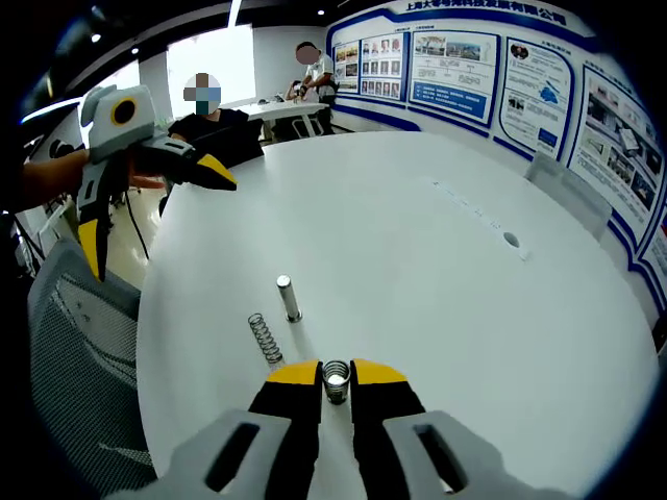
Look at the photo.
The spot at (357, 310) from the loose spring at (266, 338), distance? [m] No need to be exact. Tell me briefly.
=> About 0.10 meters.
The bare pin at (287, 298) from the white worktop at (438, 282), distance? [m] No need to be exact. Tell me briefly.
=> About 0.18 meters.
The spot at (352, 121) from the spot at (293, 219), distance? [m] No need to be exact. Tell me briefly.
=> About 3.97 meters.
The spot at (321, 120) from the spot at (320, 76), distance? [m] No need to be exact. Tell me briefly.
=> About 0.58 meters.
The spot at (214, 341) from the spot at (376, 117), distance? [m] No need to be exact. Tell me briefly.
=> About 3.60 meters.
If you measured from the camera, how much farther would the white worktop at (438, 282) be than the bare pin at (287, 298)? [m] No need to be exact. Tell me briefly.
=> 0.06 meters, approximately.
How much distance separates the camera from the loose spring at (266, 338)? [m] No need to be exact. Tell me briefly.
=> Estimated at 0.20 meters.
